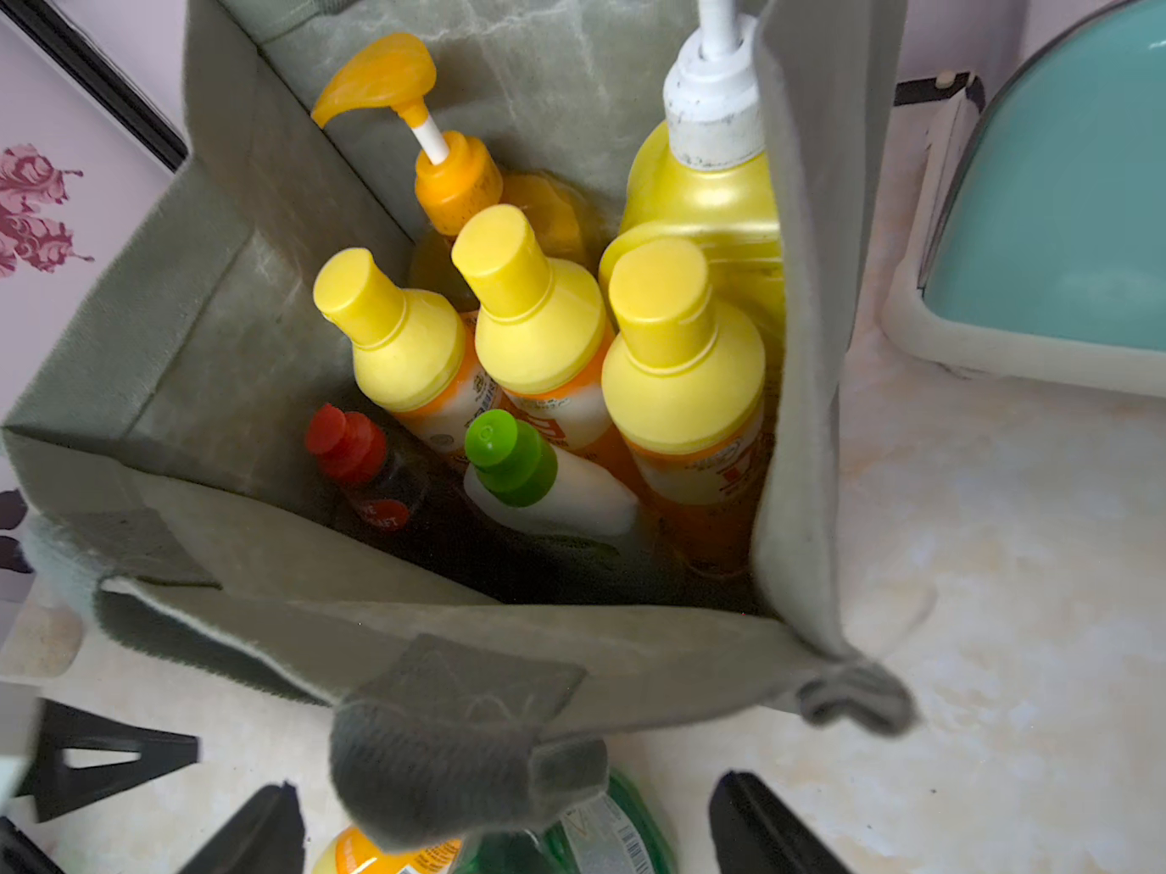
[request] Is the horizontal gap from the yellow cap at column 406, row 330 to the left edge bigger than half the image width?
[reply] no
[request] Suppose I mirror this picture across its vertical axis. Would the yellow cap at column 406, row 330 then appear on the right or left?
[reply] right
